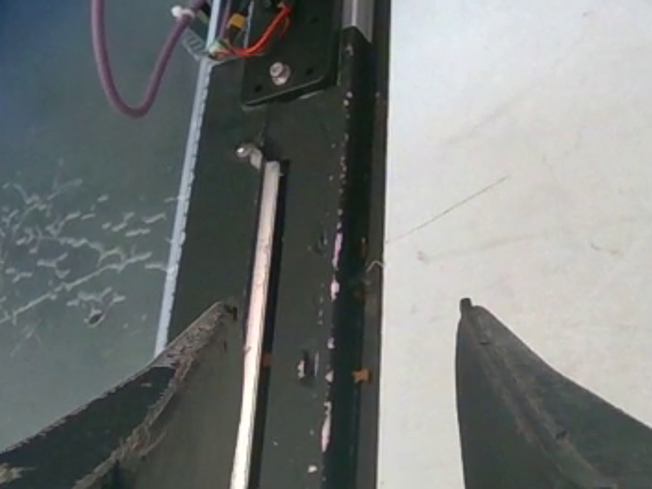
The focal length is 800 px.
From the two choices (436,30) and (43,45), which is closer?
(436,30)

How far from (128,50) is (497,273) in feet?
1.259

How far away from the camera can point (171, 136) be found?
0.562 metres

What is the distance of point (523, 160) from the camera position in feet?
1.319

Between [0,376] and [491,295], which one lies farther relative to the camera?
[0,376]

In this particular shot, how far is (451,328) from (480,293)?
0.023 m

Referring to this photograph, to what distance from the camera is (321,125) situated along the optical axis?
0.487 meters

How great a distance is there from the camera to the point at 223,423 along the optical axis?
12.2 cm

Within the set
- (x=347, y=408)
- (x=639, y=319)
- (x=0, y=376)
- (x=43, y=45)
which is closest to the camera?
(x=639, y=319)

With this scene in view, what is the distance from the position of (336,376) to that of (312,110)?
172mm

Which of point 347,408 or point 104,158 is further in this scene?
point 104,158

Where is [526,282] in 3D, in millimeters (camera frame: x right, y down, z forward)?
(96, 18, 376)

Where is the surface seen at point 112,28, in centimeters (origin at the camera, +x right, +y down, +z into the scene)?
(-17.6, -17.8, 66.1)

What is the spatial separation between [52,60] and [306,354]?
0.409 m

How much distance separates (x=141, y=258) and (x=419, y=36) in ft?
0.752

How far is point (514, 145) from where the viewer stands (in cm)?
40.9

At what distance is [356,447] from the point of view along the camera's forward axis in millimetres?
402

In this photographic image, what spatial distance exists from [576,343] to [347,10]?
0.268m

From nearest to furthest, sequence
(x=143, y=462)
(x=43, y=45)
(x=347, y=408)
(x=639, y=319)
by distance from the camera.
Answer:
(x=143, y=462), (x=639, y=319), (x=347, y=408), (x=43, y=45)

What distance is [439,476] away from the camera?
0.365 metres

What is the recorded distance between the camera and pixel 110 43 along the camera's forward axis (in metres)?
0.656

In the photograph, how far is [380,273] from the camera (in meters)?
0.430

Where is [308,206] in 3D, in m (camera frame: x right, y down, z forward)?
(-0.010, -0.022, 0.469)
